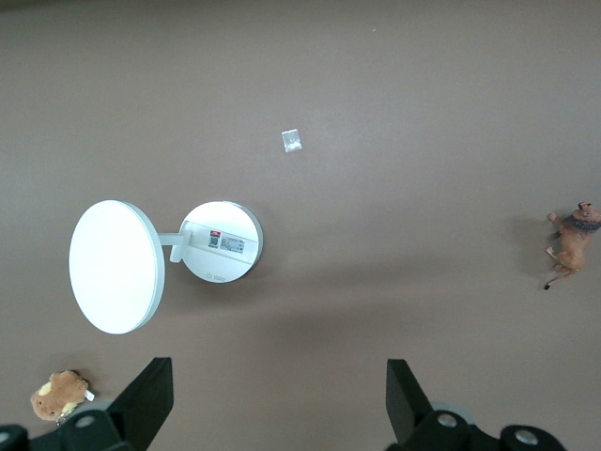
the disc located at (115, 267) ahead of fingertips along the gripper's pointing direction = 15.1 centimeters
TCP aim correction toward the white round-based stand located at (217, 241) = 11.5 centimeters left; 1.4 centimeters up
the disc located at (115, 267) up/down offset (gripper frame) = 1.6 centimeters up
tool tip to the white round-based stand located at (217, 241) along axis = 36.5 centimeters
